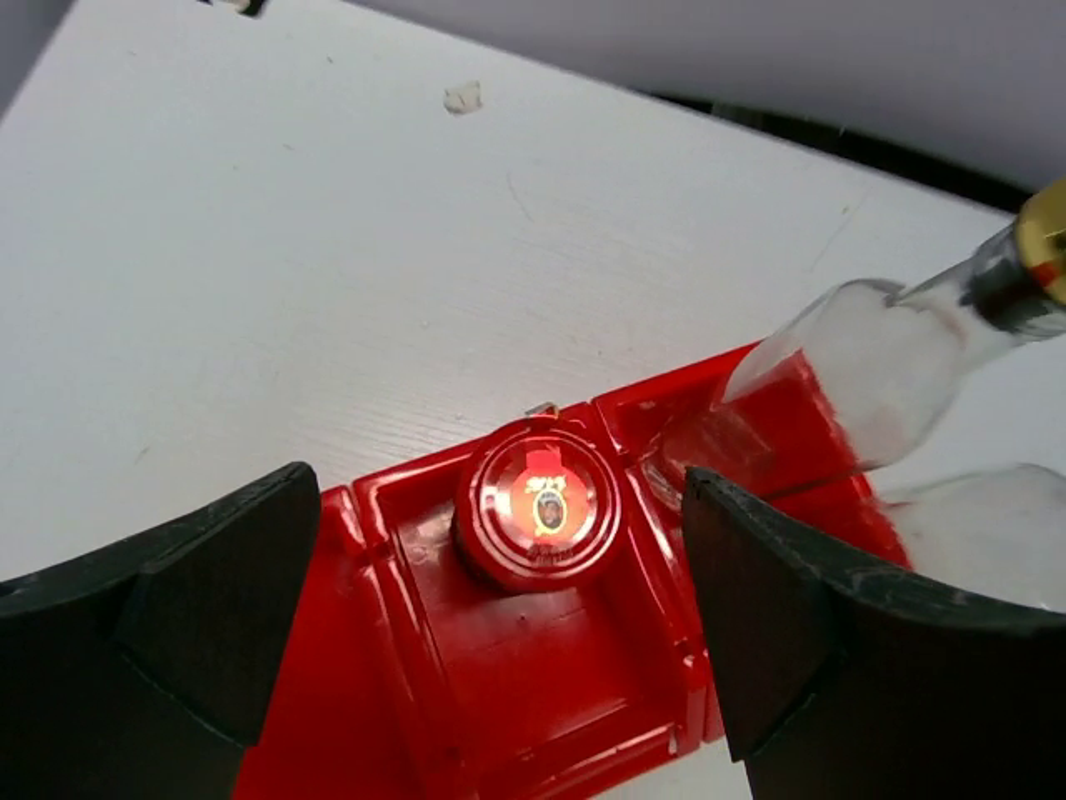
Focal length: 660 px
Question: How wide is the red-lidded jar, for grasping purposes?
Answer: 6 centimetres

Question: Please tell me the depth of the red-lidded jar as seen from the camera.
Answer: 24 centimetres

